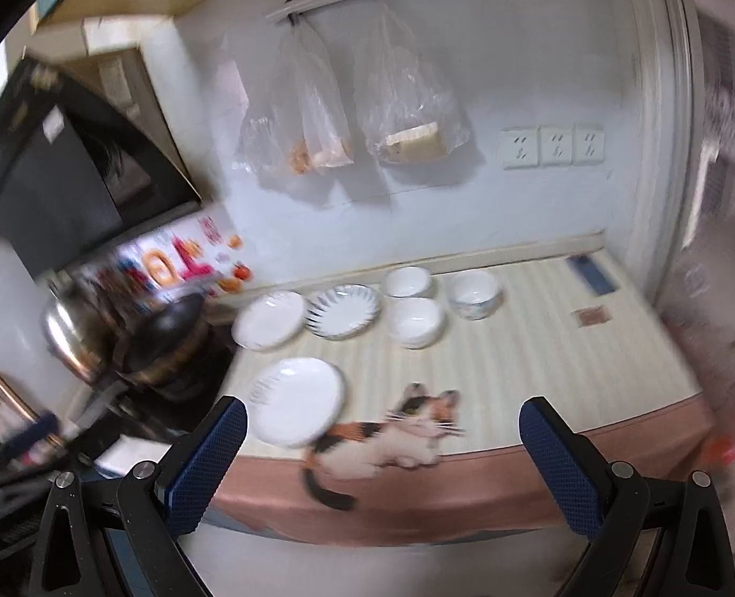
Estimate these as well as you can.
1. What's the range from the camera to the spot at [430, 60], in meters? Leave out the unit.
0.446
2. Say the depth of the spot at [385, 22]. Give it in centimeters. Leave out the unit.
43.0
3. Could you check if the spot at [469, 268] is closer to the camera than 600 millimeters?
no
